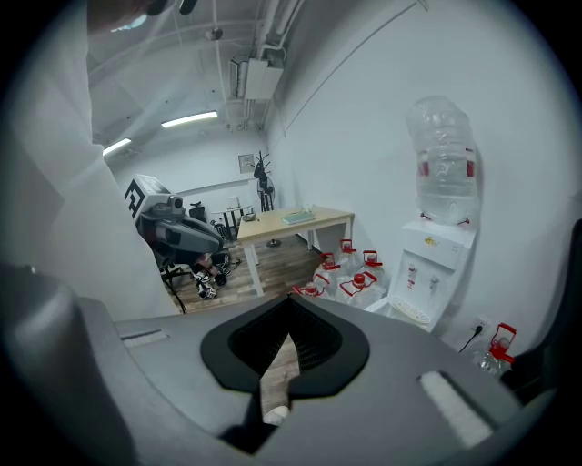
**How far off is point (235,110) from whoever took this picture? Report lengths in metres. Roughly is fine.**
2.6

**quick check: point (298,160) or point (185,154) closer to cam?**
point (298,160)

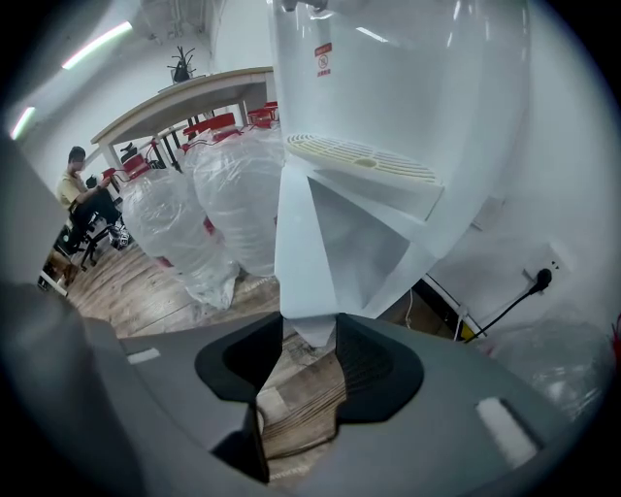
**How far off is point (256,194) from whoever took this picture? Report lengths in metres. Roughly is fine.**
0.3

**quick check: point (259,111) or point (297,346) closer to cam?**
point (259,111)

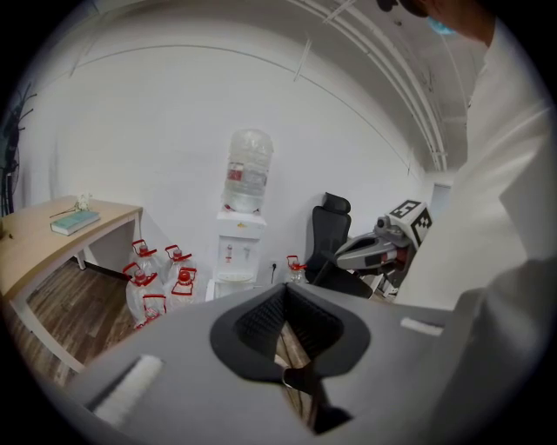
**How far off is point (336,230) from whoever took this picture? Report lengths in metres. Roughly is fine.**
1.2

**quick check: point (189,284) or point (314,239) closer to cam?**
point (189,284)

